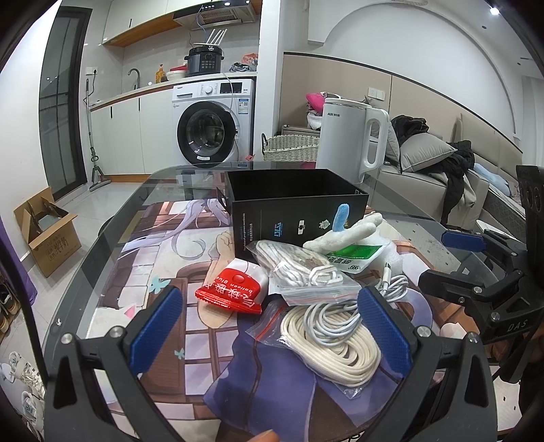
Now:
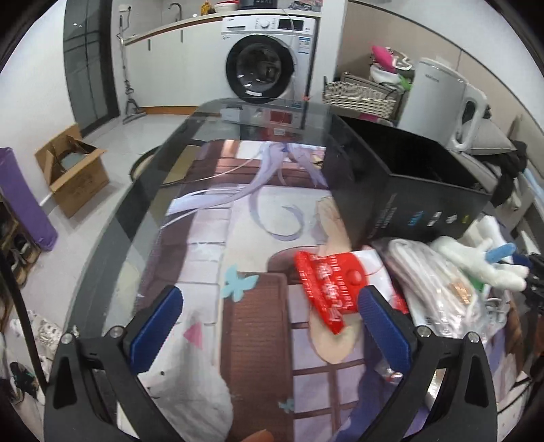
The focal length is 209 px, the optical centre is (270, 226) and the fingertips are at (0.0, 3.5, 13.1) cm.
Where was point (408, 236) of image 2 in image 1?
[276, 240]
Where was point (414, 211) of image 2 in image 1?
[274, 224]
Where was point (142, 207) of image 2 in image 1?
[105, 255]
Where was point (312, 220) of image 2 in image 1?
[211, 246]
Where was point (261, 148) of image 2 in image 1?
[187, 205]
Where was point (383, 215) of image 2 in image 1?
[244, 230]
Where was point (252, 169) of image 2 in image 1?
[178, 220]
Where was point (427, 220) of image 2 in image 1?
[296, 230]
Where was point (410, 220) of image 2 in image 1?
[275, 232]
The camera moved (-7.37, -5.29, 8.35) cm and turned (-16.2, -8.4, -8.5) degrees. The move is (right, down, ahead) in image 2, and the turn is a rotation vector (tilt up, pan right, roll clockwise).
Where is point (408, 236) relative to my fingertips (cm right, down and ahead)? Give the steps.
Same point in image 1: (276, 240)
Lens distortion: too large to triangulate
Estimated depth: about 16.1 cm
Right of the camera: about 12.6 cm
Down from the camera: about 1.0 cm
From the fingertips = (right, down, depth) - fingertips = (12.6, 1.0, 16.1) - (0.0, 3.5, 13.1) = (12.6, -2.5, 3.0) cm
If I closed now, would that point be between the fingertips? no
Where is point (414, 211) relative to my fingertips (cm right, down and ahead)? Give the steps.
Same point in image 1: (274, 224)
Lens distortion: too large to triangulate
Estimated depth: about 13.8 cm
Right of the camera: about 11.5 cm
Down from the camera: about -1.1 cm
From the fingertips = (right, down, depth) - fingertips = (11.5, -1.1, 13.8) - (0.0, 3.5, 13.1) = (11.5, -4.6, 0.7) cm
If I closed now, would that point be between the fingertips? no
